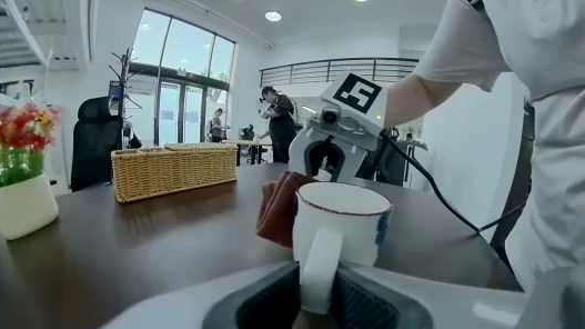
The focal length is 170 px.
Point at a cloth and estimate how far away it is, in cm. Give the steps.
Position in the image: (282, 209)
Edges: (269, 240), (292, 172)
Size in the image = sqrt((292 - 269)^2 + (240 - 172)^2) = 72 px
True size ≈ 6.4 cm
Depth = focal length * true size / size in the image = 170 * 6.4 / 72 = 15.1 cm
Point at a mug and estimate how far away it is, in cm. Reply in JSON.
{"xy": [341, 219], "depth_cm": 10.5}
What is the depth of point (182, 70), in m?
3.693
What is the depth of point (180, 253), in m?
0.156
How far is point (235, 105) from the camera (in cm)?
522.3
